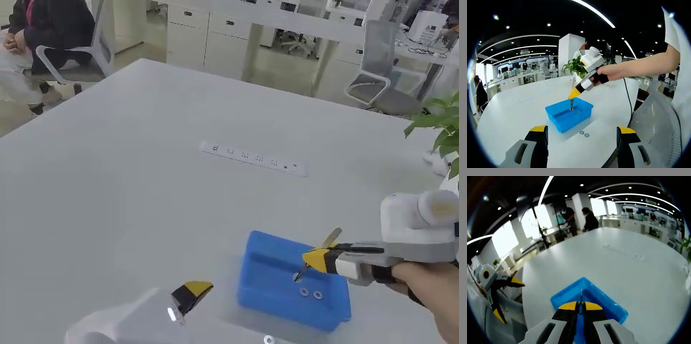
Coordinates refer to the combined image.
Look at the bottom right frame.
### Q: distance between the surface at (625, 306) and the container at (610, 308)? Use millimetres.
Approximately 55mm

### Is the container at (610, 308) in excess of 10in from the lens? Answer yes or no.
No

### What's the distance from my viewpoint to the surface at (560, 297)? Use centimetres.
Approximately 19.9cm

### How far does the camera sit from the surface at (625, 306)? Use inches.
Approximately 6.4in

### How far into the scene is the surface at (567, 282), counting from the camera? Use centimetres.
Approximately 29.3cm

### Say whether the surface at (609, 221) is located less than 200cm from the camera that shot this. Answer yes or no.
No

